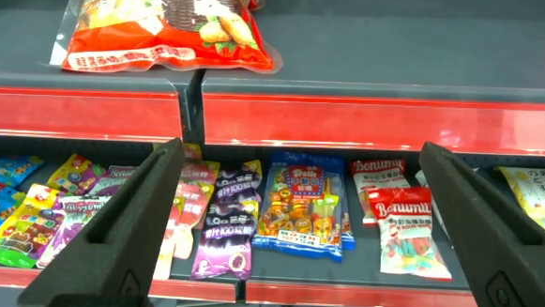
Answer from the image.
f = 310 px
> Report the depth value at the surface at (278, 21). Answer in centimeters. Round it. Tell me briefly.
The range from the camera to the surface at (278, 21) is 32 cm.
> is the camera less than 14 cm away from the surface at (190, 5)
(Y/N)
N
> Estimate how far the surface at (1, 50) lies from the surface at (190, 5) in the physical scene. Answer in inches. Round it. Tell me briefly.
A string stretched from the surface at (190, 5) to the surface at (1, 50) would measure 7 in.
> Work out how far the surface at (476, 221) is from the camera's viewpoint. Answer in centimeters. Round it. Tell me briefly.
The surface at (476, 221) is at a depth of 9 cm.
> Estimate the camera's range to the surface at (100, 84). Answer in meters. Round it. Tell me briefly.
The camera is separated from the surface at (100, 84) by 0.25 m.
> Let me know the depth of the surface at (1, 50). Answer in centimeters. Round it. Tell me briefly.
Relative to the camera, the surface at (1, 50) sits at a depth of 29 cm.
